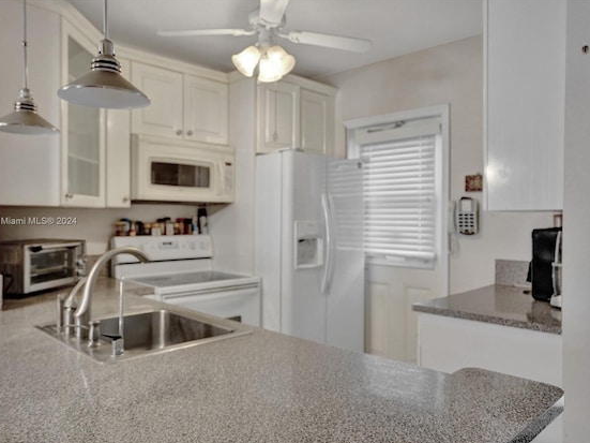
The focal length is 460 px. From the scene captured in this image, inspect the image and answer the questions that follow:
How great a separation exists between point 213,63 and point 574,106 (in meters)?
2.56

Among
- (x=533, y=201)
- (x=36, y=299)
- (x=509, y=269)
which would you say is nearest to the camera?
(x=533, y=201)

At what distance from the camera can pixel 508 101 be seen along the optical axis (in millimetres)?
1732

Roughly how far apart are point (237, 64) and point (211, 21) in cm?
73

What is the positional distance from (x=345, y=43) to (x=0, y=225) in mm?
2017

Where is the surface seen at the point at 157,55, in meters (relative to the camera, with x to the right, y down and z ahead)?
(-0.93, -1.13, 3.10)

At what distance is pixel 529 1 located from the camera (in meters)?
1.68

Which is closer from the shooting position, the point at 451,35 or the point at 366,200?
the point at 451,35

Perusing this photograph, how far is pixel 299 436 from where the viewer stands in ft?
2.68

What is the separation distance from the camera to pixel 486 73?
5.86 ft

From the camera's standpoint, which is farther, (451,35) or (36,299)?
(451,35)

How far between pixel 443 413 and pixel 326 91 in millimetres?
3002

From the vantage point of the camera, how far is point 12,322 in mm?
1653

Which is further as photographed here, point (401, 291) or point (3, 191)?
point (401, 291)

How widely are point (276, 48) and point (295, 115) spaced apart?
136 centimetres

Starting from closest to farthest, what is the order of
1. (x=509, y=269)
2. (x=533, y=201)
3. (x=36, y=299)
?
(x=533, y=201)
(x=36, y=299)
(x=509, y=269)

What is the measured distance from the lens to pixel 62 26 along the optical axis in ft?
7.04

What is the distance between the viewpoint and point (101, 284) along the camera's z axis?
2638 mm

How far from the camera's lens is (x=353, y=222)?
334cm

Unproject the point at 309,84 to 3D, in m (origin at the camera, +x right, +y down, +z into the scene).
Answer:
(0.11, -1.03, 3.46)

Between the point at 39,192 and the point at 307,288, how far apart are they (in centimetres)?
172

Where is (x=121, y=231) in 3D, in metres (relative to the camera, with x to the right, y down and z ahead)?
(-1.17, 0.06, 3.06)

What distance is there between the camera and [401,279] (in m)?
3.30
